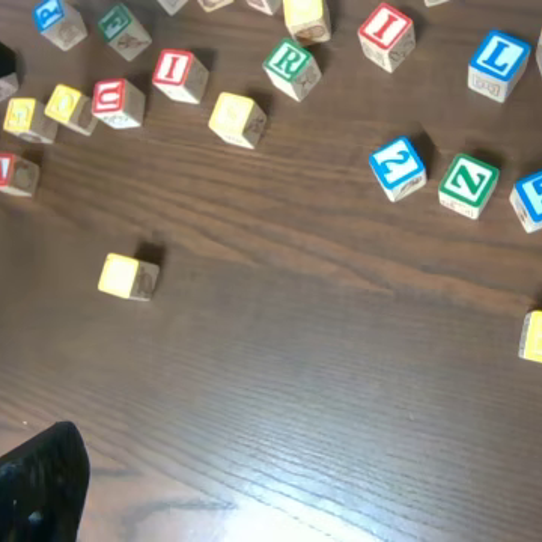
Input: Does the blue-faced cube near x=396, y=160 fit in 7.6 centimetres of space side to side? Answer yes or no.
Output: Yes
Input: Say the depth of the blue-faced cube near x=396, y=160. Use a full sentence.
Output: Relative to the camera, the blue-faced cube near x=396, y=160 sits at a depth of 33.5 centimetres.
